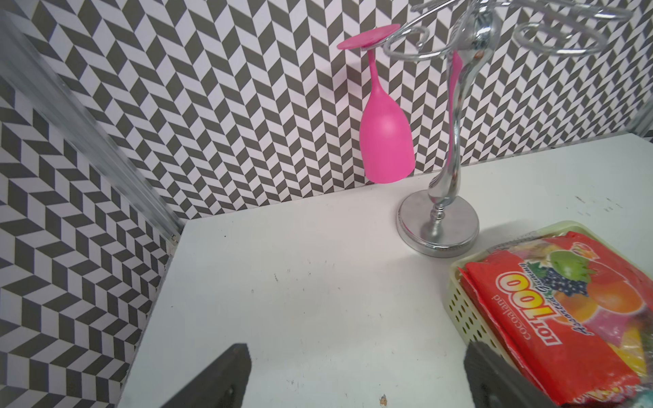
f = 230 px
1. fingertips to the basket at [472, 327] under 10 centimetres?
nope
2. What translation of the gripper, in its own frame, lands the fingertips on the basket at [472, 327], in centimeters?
15.2 centimetres right; 14.7 centimetres down; 13.0 centimetres forward
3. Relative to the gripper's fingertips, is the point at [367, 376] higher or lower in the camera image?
lower
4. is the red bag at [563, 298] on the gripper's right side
yep
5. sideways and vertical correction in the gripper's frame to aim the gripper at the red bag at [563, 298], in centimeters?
21.5 centimetres right; 7.9 centimetres down
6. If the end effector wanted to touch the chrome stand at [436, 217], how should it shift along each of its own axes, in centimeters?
15.9 centimetres right; 9.3 centimetres down; 30.1 centimetres forward
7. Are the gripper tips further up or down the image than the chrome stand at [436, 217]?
down
